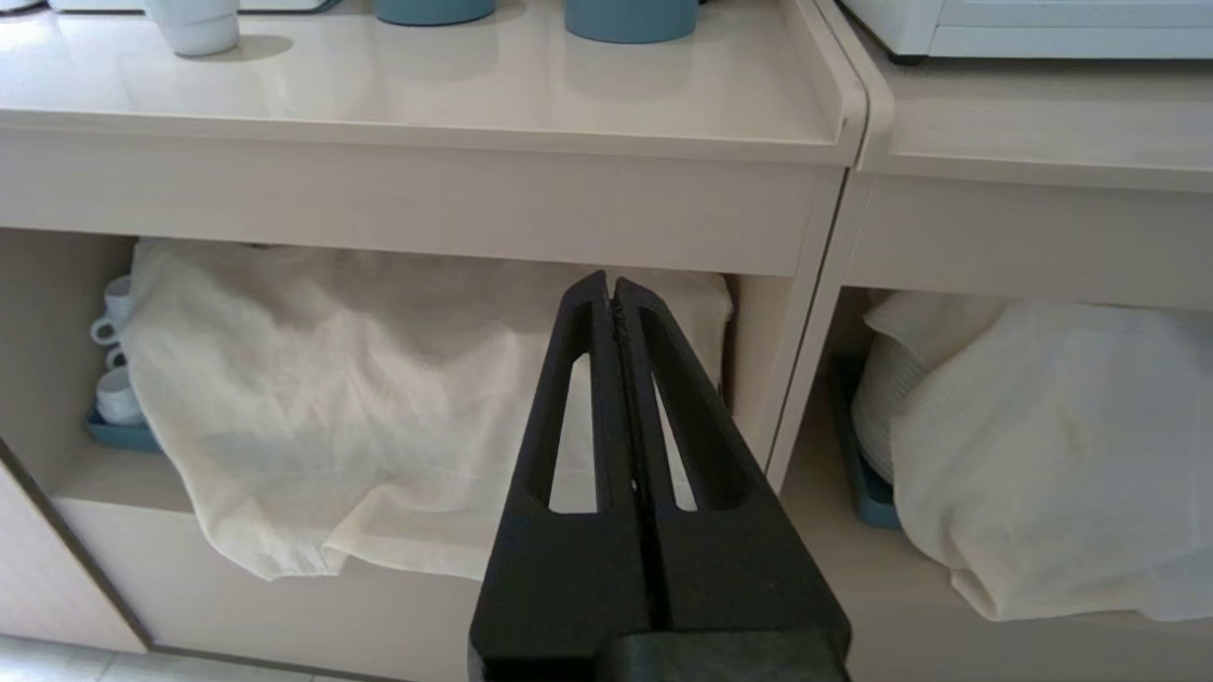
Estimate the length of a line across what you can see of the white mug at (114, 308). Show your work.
Real size: about 9.9 cm
Opposite edges: (100, 345), (127, 276)
Apparent size = sqrt((127 - 100)^2 + (345 - 276)^2) = 74 px
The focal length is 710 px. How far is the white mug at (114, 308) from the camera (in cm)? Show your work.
Depth = focal length * real size / apparent size = 710 * 9.9 / 74 = 95.0 cm
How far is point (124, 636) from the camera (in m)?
1.08
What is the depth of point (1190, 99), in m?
0.49
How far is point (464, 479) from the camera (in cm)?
79.8
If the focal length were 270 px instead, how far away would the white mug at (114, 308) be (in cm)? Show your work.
Depth = focal length * real size / apparent size = 270 * 9.9 / 74 = 36.1 cm
